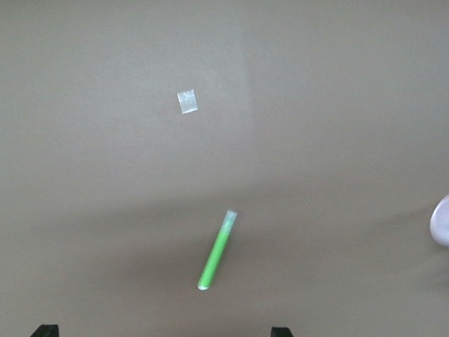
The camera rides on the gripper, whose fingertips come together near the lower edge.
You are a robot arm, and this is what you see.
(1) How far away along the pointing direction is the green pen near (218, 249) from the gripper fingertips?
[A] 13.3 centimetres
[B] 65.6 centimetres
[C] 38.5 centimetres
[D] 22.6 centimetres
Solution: C
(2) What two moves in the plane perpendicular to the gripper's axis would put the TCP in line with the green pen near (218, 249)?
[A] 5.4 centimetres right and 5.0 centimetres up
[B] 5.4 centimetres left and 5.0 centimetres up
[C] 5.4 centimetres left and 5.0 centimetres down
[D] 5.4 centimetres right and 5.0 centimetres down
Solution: D
